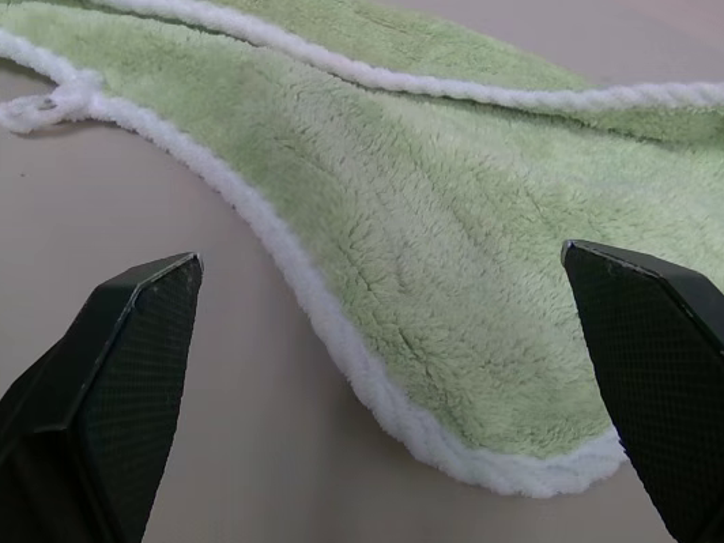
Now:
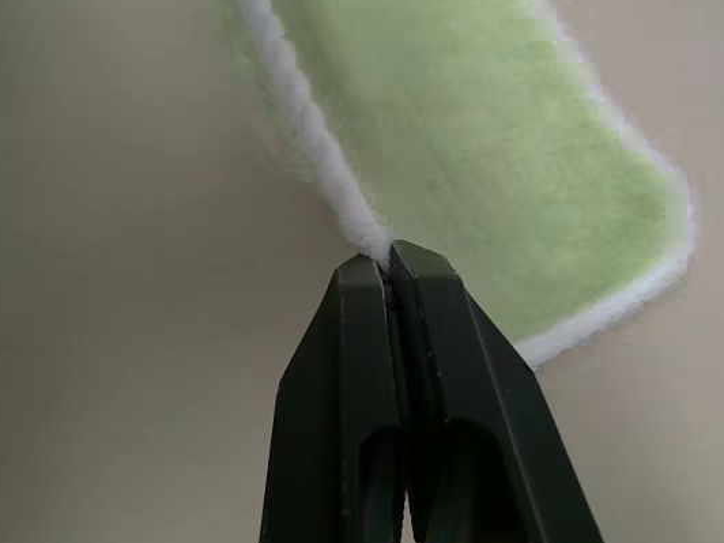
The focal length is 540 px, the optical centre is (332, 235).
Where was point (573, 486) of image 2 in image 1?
on the gripper
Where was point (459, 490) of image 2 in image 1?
on the gripper
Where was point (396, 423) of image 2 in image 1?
on the gripper
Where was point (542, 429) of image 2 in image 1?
on the gripper
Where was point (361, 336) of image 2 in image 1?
on the gripper
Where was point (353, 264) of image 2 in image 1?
on the gripper
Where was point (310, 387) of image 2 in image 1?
on the gripper
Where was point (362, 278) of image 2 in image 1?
on the gripper
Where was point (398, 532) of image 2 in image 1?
on the gripper
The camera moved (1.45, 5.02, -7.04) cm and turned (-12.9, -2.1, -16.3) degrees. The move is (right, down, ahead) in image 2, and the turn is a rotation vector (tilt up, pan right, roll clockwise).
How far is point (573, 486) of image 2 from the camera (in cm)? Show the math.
In image 1: it moves with the camera, so can't triangulate
Depth ≈ 5.5 cm
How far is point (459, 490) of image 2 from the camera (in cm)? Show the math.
In image 1: it moves with the camera, so can't triangulate
Depth ≈ 6.0 cm
